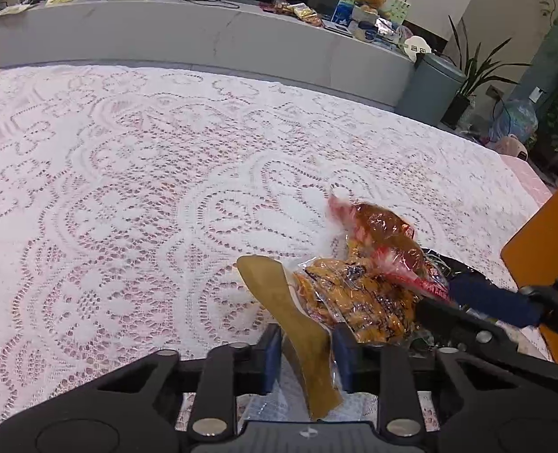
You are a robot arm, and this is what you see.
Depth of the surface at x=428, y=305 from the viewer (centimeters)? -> 15.0 centimeters.
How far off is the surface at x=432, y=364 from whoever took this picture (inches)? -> 3.3 inches.
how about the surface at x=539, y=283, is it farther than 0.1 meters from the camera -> Yes.
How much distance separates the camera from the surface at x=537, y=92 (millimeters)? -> 1710 millimeters.
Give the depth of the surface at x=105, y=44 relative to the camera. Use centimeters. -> 123.1 centimeters.
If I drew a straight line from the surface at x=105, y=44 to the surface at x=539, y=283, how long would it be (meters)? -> 1.727 meters.
